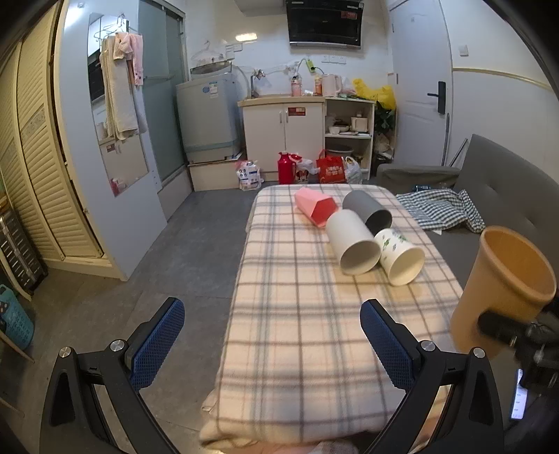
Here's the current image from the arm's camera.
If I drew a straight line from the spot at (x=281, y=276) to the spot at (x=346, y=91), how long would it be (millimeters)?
I'd say 1981 mm.
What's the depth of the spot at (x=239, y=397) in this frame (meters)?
0.190 m.
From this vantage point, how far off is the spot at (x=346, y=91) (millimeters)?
Roughly 1552 mm.
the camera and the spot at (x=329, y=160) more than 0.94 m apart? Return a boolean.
true
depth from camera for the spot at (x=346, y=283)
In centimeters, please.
The spot at (x=346, y=283) sits about 31.7 cm away.
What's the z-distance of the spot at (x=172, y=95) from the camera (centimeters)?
It's roughly 145.2 cm from the lens.
